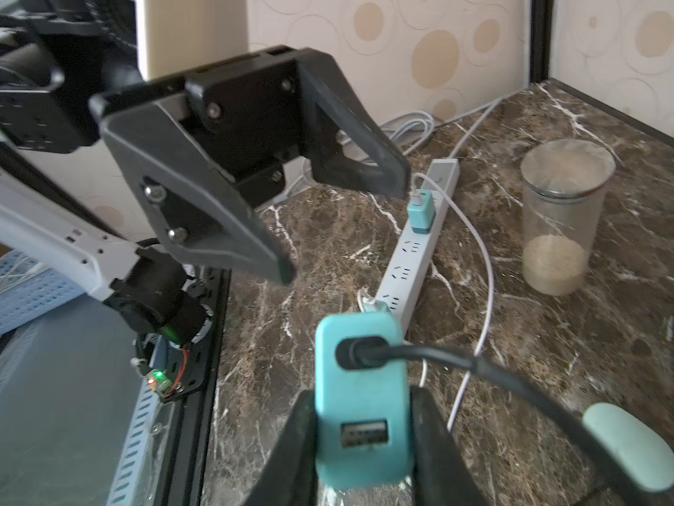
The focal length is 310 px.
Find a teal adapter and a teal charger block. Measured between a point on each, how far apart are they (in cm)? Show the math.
Teal adapter: at (420, 208), depth ≈ 41.2 cm
Teal charger block: at (361, 397), depth ≈ 8.3 cm
Gap in the image plane ≈ 10.0 cm
Depth gap = 41.2 - 8.3 = 32.9 cm
Total distance = sqrt(gap in the image plane^2 + depth gap^2) = sqrt(10.0^2 + 32.9^2) = 34.4 cm
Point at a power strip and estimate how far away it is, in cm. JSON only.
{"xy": [410, 260], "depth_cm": 41.8}
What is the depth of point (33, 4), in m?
0.16
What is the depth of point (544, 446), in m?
0.28
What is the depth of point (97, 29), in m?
0.16
